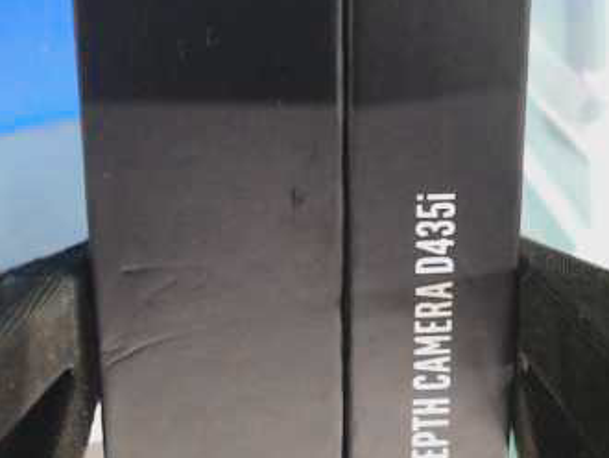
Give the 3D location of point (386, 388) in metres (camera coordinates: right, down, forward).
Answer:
(0.011, 0.021, 0.153)

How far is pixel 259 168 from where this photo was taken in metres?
0.142

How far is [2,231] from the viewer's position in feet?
1.411

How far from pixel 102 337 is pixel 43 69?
23.9 cm

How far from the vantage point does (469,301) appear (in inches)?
5.89

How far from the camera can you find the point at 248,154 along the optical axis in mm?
141

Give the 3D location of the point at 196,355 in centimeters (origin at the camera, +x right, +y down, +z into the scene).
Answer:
(-1.4, 1.6, 14.9)

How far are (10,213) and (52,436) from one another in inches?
11.57

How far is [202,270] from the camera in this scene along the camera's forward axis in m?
0.146

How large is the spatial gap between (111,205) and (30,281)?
0.043 ft

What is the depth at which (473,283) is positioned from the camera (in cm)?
14.9

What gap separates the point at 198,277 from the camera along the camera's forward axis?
5.74 inches

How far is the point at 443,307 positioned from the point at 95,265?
44 mm

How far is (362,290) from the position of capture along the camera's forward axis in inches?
5.84

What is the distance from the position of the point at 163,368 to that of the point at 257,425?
0.048 feet

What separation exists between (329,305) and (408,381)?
0.015 metres

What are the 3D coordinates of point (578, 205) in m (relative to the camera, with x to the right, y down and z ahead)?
(0.068, -0.006, 0.294)

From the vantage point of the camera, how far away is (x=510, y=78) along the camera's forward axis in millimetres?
140
